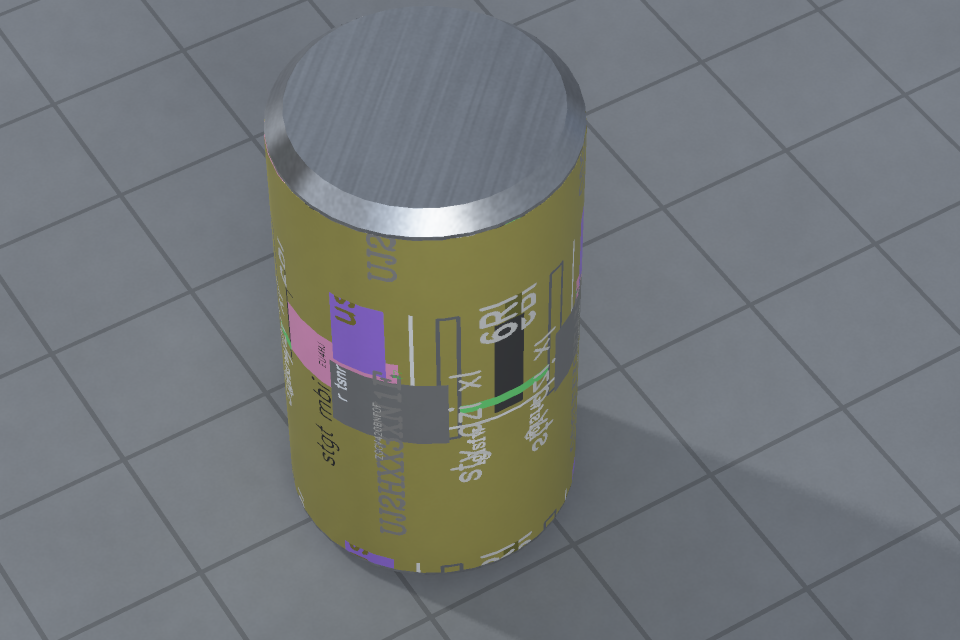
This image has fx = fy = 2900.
What's the z-distance of the can located at (429, 283) from the camera? A rough figure will do.
~581 mm

What's the z-distance of the surface at (385, 553) from the camera? A rough figure will do.
~654 mm

What's the z-distance of the surface at (74, 58) from the camera? A rough figure will do.
~772 mm

What's the z-distance of the surface at (309, 310) from the camera? A rough figure will do.
~604 mm

